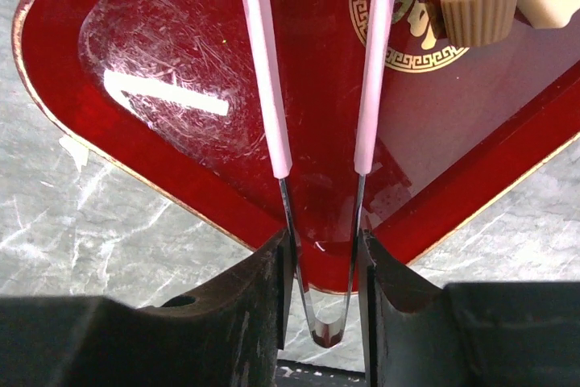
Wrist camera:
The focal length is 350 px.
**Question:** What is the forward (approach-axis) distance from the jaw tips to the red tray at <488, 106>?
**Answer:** 1.8 in along the approach axis.

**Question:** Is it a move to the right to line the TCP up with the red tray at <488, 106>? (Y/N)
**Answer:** Y.

